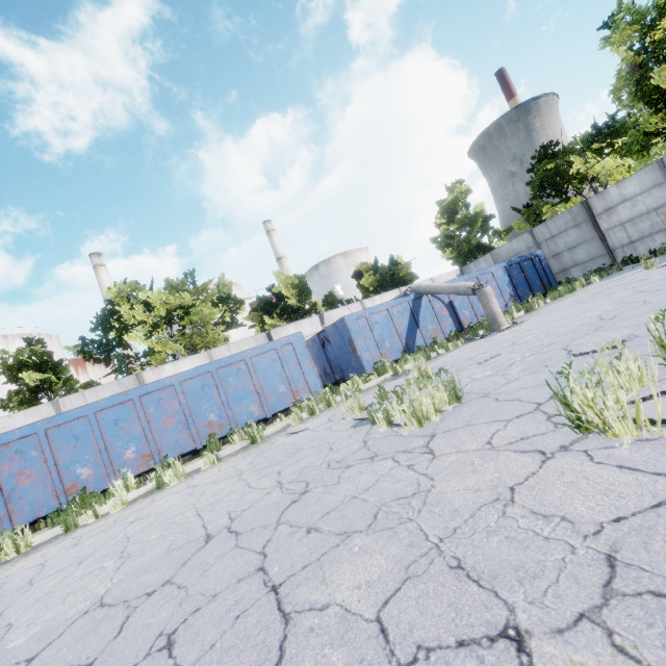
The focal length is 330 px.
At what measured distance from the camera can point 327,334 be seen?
1279 centimetres

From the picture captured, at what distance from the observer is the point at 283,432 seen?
744cm

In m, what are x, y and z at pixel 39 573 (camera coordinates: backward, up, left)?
(-4.12, -2.98, 3.63)

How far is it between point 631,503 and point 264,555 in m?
2.18

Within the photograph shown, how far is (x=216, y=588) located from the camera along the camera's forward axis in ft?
7.15

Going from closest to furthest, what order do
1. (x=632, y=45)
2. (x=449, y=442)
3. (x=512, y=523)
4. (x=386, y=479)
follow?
1. (x=512, y=523)
2. (x=386, y=479)
3. (x=449, y=442)
4. (x=632, y=45)

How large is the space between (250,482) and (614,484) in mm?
3920

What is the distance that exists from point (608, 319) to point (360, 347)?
22.4 ft

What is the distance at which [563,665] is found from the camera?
100 cm

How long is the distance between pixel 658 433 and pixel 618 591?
1.20m

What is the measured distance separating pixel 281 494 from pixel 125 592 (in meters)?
1.43

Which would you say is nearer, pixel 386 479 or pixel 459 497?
pixel 459 497

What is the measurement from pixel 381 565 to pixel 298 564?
61cm

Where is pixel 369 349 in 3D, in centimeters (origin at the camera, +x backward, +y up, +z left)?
(-1145, -55, -127)

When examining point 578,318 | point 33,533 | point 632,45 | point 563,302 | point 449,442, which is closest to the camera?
point 449,442

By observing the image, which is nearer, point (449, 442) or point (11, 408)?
point (449, 442)

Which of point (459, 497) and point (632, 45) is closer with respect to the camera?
point (459, 497)

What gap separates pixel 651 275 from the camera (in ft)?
29.3

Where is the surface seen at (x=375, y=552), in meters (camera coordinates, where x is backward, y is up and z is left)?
(-1.90, -1.25, -0.24)

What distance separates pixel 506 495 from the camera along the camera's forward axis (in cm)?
193

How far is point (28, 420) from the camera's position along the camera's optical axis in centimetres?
1291

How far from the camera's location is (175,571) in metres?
2.67

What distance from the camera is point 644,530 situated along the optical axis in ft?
4.42
